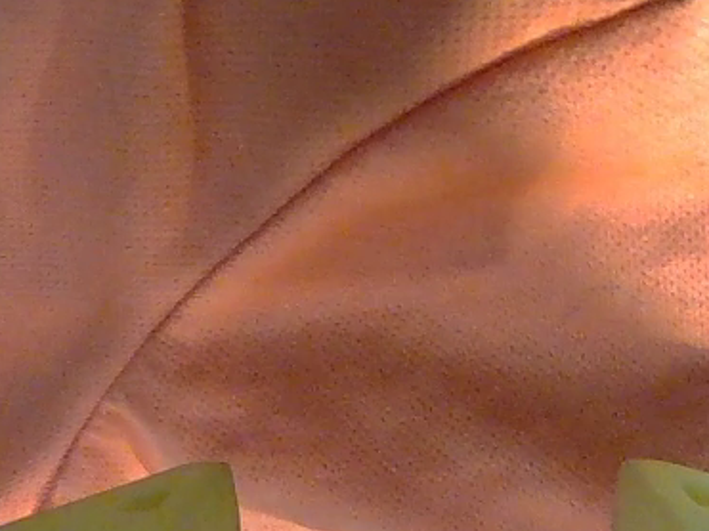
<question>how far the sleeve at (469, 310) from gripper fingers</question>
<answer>5.2cm</answer>
